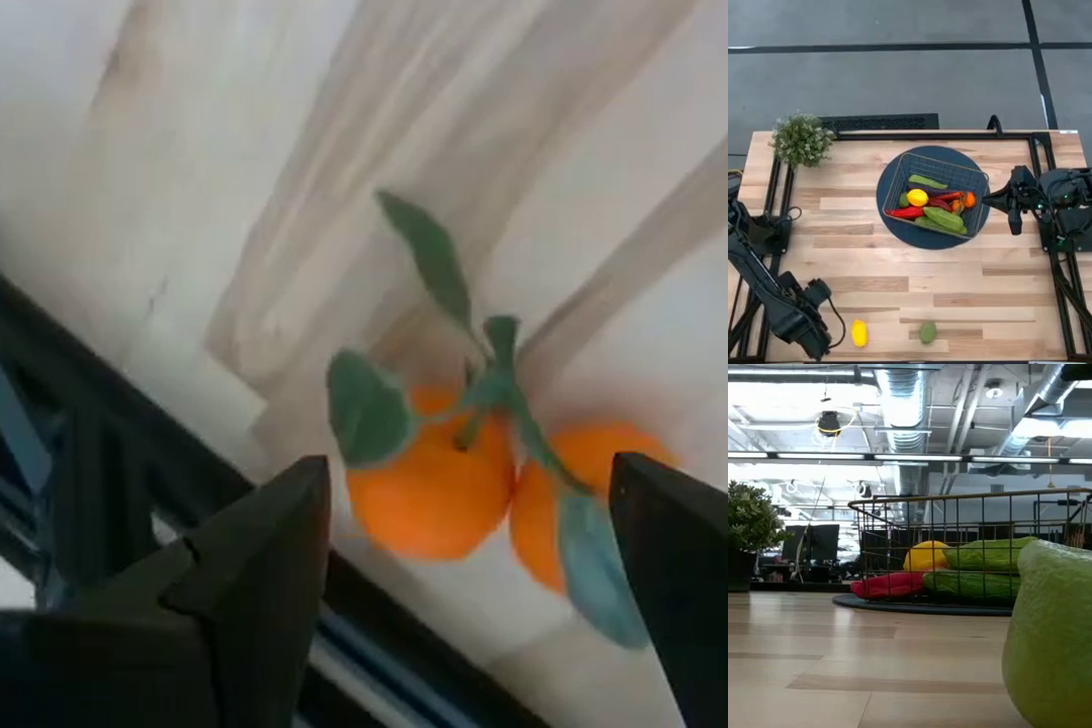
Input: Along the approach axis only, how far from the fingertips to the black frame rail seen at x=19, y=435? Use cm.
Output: About 8.3 cm.
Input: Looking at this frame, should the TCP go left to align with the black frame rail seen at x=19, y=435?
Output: Yes.
